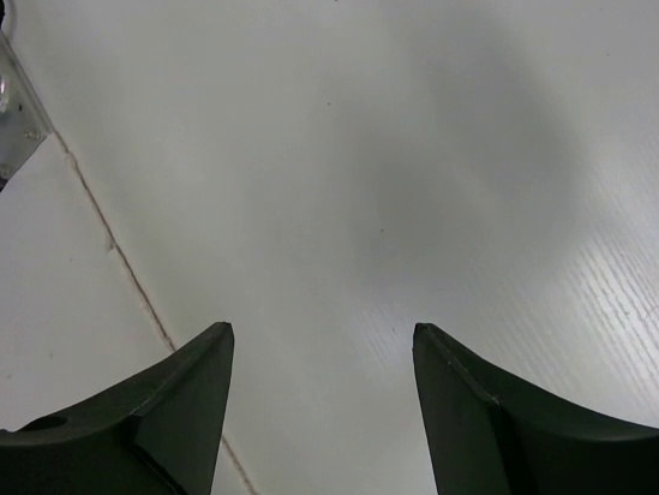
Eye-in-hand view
Check which of the surface at 279,257 and the surface at 505,454 is farther from the camera.
=> The surface at 279,257.
Estimate the true distance between the surface at 75,25 and the surface at 442,299.
=> 15.7 in.
whether the surface at 442,299 is farther from the viewer than the surface at 168,483
Answer yes or no.
=> Yes.
How far away does the surface at 87,369 sit from the point where this was shot?
=> 18.6 in.
In this picture, how far from the camera is the surface at 75,25?
=> 16.8 in.
Please tell me the depth of the surface at 239,397 as seen from the camera.
=> 16.0 in.
